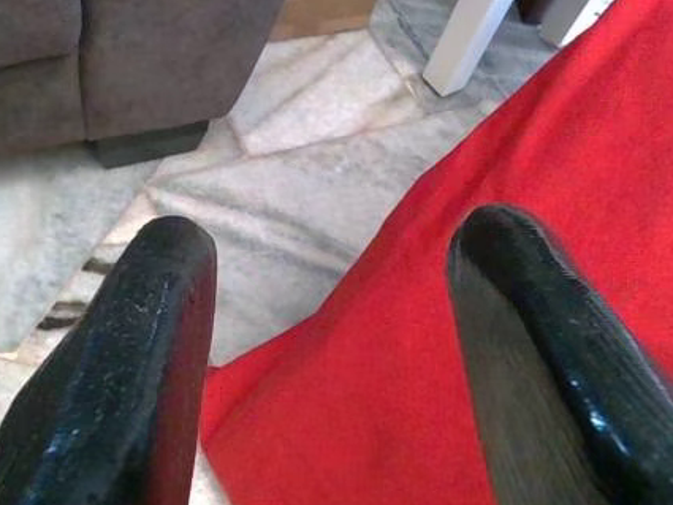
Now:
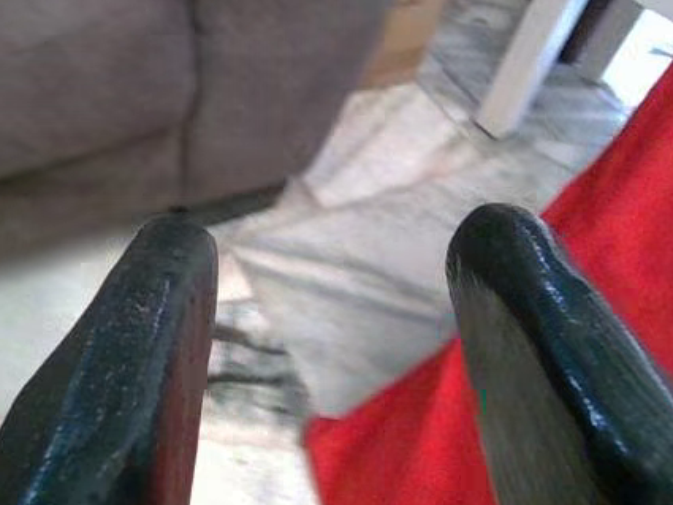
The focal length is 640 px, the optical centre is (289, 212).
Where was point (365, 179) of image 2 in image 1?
[297, 128]
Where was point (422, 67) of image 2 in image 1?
[376, 15]
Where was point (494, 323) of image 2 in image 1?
on the gripper
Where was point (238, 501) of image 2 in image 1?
hidden
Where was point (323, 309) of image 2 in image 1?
[233, 257]
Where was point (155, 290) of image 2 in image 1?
on the gripper
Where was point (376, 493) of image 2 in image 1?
[247, 445]
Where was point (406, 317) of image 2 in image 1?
[318, 271]
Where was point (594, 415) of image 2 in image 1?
on the gripper
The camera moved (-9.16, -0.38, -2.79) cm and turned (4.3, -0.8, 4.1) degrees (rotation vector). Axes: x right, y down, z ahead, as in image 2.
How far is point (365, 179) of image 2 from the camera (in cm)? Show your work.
Same point in image 1: (297, 128)
Lens distortion: small
Corrected for the turn = (297, 128) rotated by (-4.3, 0.8, -4.1) degrees = (302, 176)
Parallax in x = 302 - 365 = -63 px
Pixels from centre = 302 - 289 = 13 px
Depth = (focal length · move right - pixels from centre · move ahead) / parallax = (640 · (-9.16) - 13 · (-2.79)) / (-63) = (-5862.4 - (-36.27)) / (-63) = -5826.13 / (-63) = 92.5 cm
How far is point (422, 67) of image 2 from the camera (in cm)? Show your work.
Same point in image 1: (376, 15)
Lens distortion: small
Corrected for the turn = (376, 15) rotated by (-4.3, 0.8, -4.1) degrees = (371, 60)
Parallax in x = 371 - 422 = -51 px
Pixels from centre = 371 - 289 = 82 px
Depth = (focal length · move right - pixels from centre · move ahead) / parallax = (640 · (-9.16) - 82 · (-2.79)) / (-51) = (-5862.4 - (-228.78)) / (-51) = -5633.62 / (-51) = 110.5 cm
